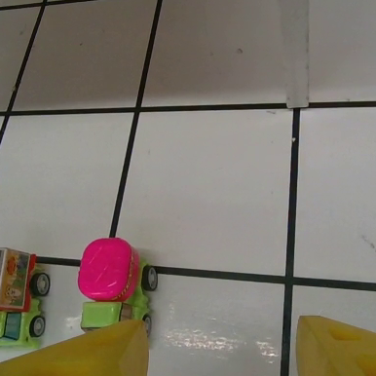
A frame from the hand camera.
1. How far do the arm's fingertips sit from the magenta-topped truck near column 108, row 281, in centimetres?
Roughly 9.5 centimeters.
